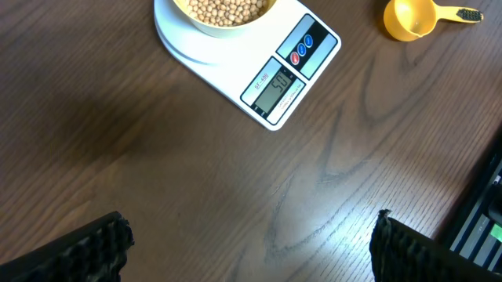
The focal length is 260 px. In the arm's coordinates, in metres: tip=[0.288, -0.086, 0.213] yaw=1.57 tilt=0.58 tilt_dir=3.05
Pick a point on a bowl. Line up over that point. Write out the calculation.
Bowl: at (218, 31)
Spot straight below the gripper: (242, 190)
Gap right in the image ≈ -0.027 m
Gap up in the image ≈ 0.166 m
Image right, in the arm's axes = (cos(yaw), sin(yaw)) = (cos(1.57), sin(1.57)) = (0.001, 1.000)
Image up, in the arm's axes = (-sin(yaw), cos(yaw)) = (-1.000, 0.001)
Move = gap right × image right + gap up × image up = -0.027 × (0.001, 1.000) + 0.166 × (-1.000, 0.001) = (-0.166, -0.027) m
Target = tip + move = (0.288, -0.086) + (-0.166, -0.027) = (0.122, -0.113) m
Distance to move = √((-0.166)² + (-0.027)²) = 0.168 m
Lined up to begin with (within 0.02 m)? 0.168 ≥ 0.02, so no
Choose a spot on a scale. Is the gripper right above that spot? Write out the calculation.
Scale: at (262, 66)
Spot straight below the gripper: (242, 190)
Gap right in the image ≈ 0.022 m
Gap up in the image ≈ 0.150 m
Image right, in the arm's axes = (cos(yaw), sin(yaw)) = (cos(1.57), sin(1.57)) = (0.001, 1.000)
Image up, in the arm's axes = (-sin(yaw), cos(yaw)) = (-1.000, 0.001)
Move = gap right × image right + gap up × image up = 0.022 × (0.001, 1.000) + 0.150 × (-1.000, 0.001) = (-0.150, 0.022) m
Target = tip + move = (0.288, -0.086) + (-0.150, 0.022) = (0.138, -0.064) m
Distance to move = √((-0.150)² + 0.022²) = 0.152 m
Lined up (within 0.02 m)? 0.152 ≥ 0.02, so no
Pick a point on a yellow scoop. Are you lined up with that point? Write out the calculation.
Yellow scoop: at (412, 16)
Spot straight below the gripper: (242, 190)
Gap right in the image ≈ 0.224 m
Gap up in the image ≈ 0.231 m
Image right, in the arm's axes = (cos(yaw), sin(yaw)) = (cos(1.57), sin(1.57)) = (0.001, 1.000)
Image up, in the arm's axes = (-sin(yaw), cos(yaw)) = (-1.000, 0.001)
Move = gap right × image right + gap up × image up = 0.224 × (0.001, 1.000) + 0.231 × (-1.000, 0.001) = (-0.231, 0.224) m
Target = tip + move = (0.288, -0.086) + (-0.231, 0.224) = (0.057, 0.138) m
Distance to move = √((-0.231)² + 0.224²) = 0.322 m
Lined up (within 0.02 m)? 0.322 ≥ 0.02, so no
